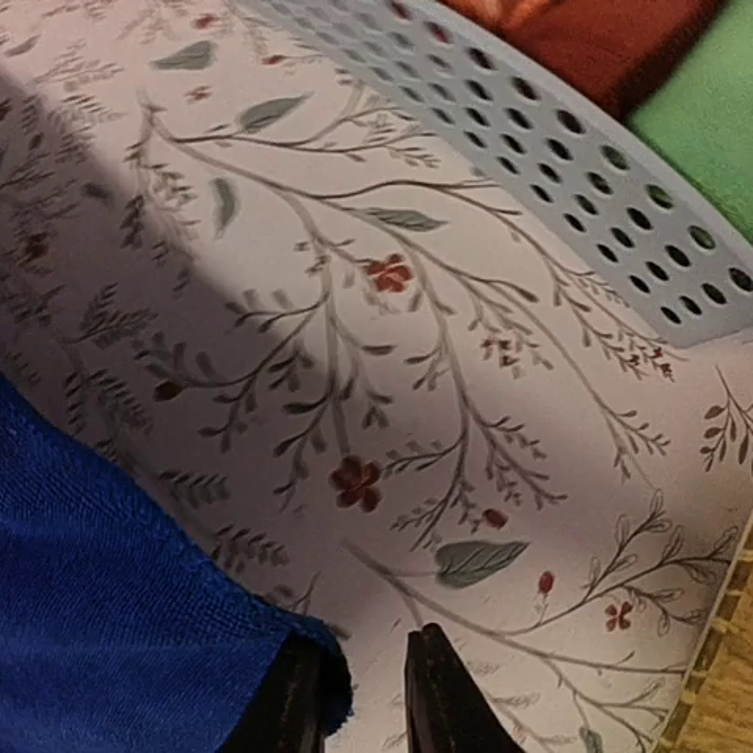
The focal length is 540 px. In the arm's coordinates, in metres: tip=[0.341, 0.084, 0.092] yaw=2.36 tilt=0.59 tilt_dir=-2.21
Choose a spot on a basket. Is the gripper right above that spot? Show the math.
Basket: pixel (593, 184)
Spot straight below the gripper: (388, 559)
Offset right in the image ≈ 0.065 m
Offset up in the image ≈ 0.109 m
Image right, in the arm's axes = (cos(yaw), sin(yaw)) = (cos(2.36), sin(2.36)) = (-0.710, 0.704)
Image up, in the arm's axes = (-sin(yaw), cos(yaw)) = (-0.704, -0.710)
Move = offset right × image right + offset up × image up = 0.065 × (-0.710, 0.704) + 0.109 × (-0.704, -0.710) = (-0.123, -0.032) m
Goal = tip + move = (0.341, 0.084) + (-0.123, -0.032) = (0.218, 0.052) m
Length of the move = √((-0.123)² + (-0.032)²) = 0.127 m
Lined up (within 0.02 m)? 0.127 ≥ 0.02, so no
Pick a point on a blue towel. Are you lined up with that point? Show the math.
Blue towel: pixel (38, 603)
Spot straight below the gripper: (388, 559)
Offset right in the image ≈ -0.139 m
Offset up in the image ≈ -0.024 m
Image right, in the arm's axes = (cos(yaw), sin(yaw)) = (cos(2.36), sin(2.36)) = (-0.710, 0.704)
Image up, in the arm's axes = (-sin(yaw), cos(yaw)) = (-0.704, -0.710)
Move = offset right × image right + offset up × image up = -0.139 × (-0.710, 0.704) + (-0.024) × (-0.704, -0.710) = (0.116, -0.081) m
Goal = tip + move = (0.341, 0.084) + (0.116, -0.081) = (0.457, 0.003) m
Length of the move = √(0.116² + (-0.081)²) = 0.141 m
Lined up (within 0.02 m)? 0.141 ≥ 0.02, so no
